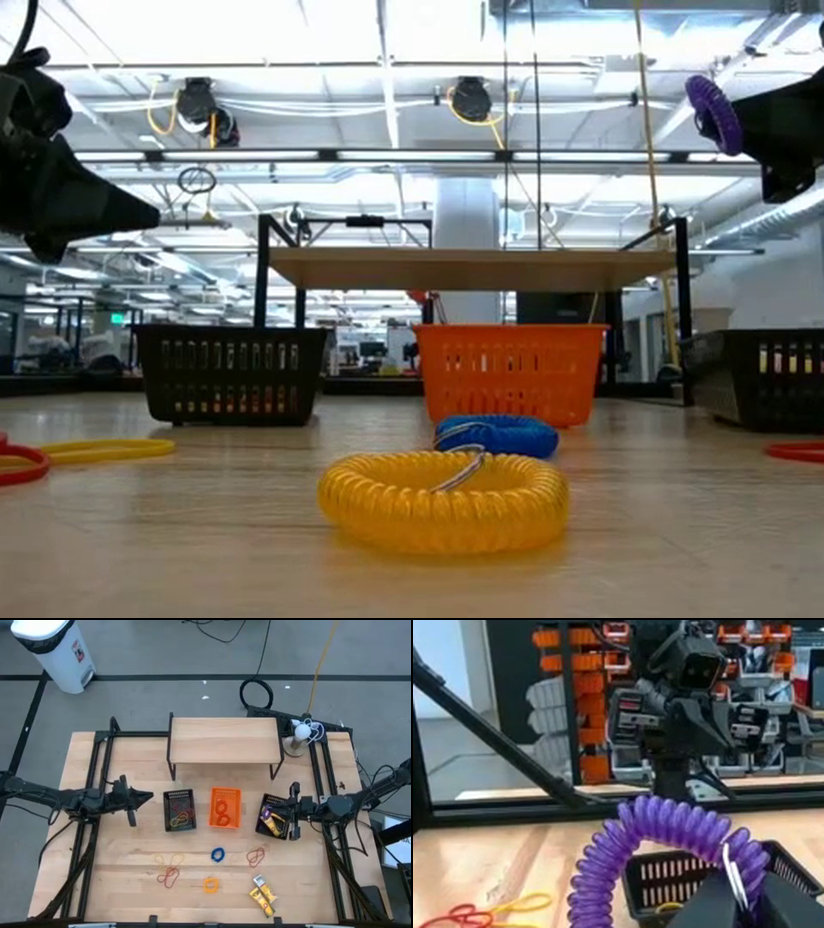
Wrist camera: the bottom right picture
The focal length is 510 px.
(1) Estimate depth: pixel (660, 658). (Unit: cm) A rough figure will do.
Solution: The depth is 58 centimetres.
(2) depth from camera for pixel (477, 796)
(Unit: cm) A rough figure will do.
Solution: Pixel (477, 796) sits about 87 centimetres away.
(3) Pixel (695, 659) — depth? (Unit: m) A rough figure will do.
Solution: About 0.54 metres.
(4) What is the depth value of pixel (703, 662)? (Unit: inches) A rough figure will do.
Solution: The camera is 21 inches from pixel (703, 662).
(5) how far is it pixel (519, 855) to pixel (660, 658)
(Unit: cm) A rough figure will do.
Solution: roughly 29 centimetres
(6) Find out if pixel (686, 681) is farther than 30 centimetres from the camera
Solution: Yes
